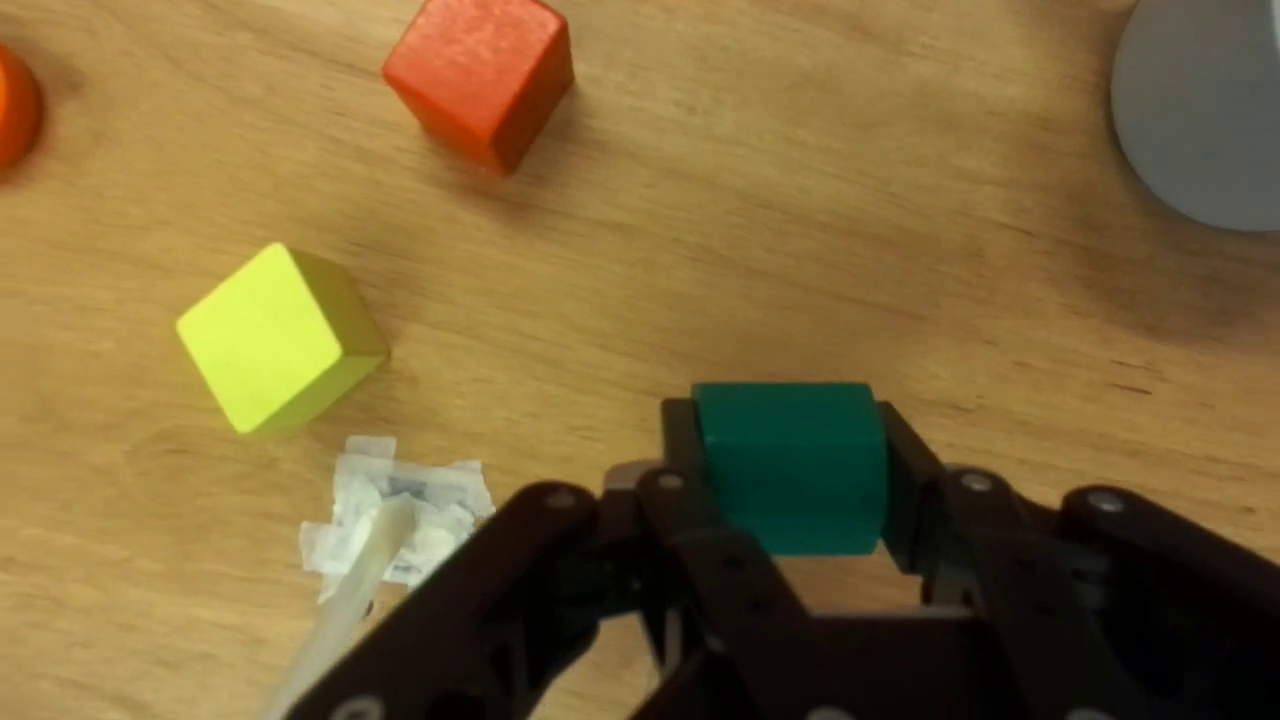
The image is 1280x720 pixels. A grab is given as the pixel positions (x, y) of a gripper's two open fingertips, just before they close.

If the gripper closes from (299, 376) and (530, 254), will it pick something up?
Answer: No

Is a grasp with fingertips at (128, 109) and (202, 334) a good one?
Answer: No

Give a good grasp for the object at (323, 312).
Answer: [[160, 393], [461, 288]]

